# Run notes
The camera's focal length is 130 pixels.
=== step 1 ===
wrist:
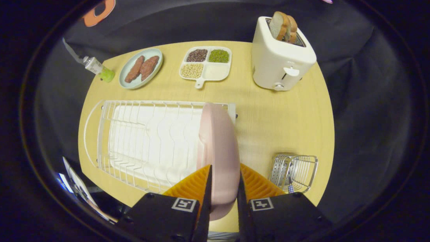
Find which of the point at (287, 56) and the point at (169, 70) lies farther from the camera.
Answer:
the point at (169, 70)
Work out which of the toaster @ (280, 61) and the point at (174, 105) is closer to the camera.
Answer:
the toaster @ (280, 61)
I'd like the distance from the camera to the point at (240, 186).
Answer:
3.8 inches
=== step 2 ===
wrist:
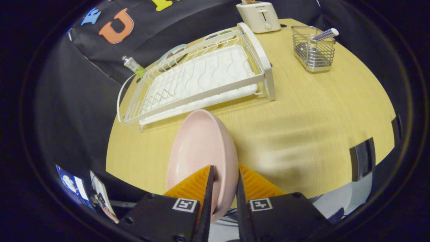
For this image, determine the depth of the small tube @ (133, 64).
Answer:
19.3 inches
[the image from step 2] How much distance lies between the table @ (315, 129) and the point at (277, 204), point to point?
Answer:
7.4 inches
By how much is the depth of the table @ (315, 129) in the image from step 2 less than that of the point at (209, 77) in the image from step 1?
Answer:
8.3 inches
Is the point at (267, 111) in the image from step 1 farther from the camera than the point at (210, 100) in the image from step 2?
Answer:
yep
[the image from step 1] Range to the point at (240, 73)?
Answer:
15.2 inches
